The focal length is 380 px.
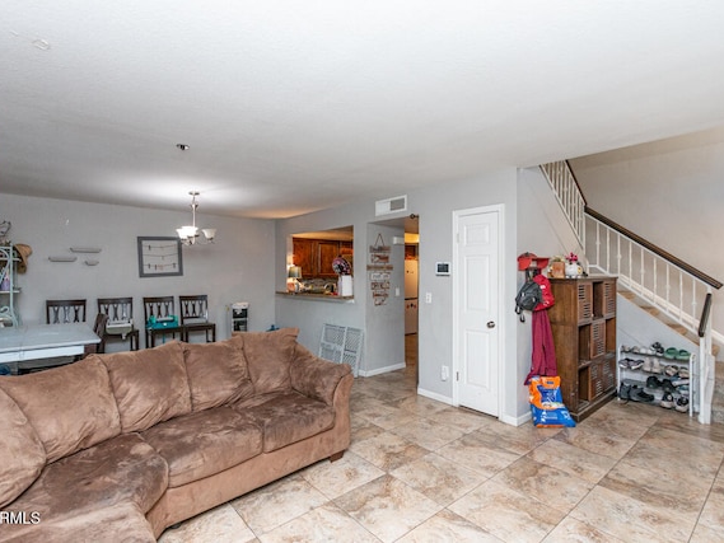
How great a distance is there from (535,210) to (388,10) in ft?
9.59

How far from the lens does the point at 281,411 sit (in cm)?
272

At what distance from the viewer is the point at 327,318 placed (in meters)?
5.86

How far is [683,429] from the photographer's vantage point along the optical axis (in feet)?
11.6

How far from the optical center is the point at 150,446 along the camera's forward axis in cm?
219

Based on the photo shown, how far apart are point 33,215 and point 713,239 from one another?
8.58 meters

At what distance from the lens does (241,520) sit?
2231mm

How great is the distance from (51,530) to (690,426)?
15.6ft

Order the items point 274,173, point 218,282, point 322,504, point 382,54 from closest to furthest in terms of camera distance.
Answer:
point 382,54
point 322,504
point 274,173
point 218,282

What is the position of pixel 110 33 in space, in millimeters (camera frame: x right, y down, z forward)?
(-1031, -973, 1534)

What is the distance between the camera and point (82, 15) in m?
1.42

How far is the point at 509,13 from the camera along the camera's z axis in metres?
1.47

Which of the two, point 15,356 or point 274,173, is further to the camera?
point 274,173

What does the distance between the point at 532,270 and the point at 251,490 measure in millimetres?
3036

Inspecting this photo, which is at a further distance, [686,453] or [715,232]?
[715,232]

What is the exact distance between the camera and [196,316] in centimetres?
609

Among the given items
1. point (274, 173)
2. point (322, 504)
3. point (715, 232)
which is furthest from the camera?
point (715, 232)

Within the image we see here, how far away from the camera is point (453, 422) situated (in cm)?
370

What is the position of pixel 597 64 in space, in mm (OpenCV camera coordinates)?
(1117, -986, 1835)

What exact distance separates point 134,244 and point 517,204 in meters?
5.28

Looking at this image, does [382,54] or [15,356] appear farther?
[15,356]

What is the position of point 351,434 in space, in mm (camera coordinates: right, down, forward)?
(-94, 1459, 3411)

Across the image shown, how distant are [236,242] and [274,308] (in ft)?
4.62
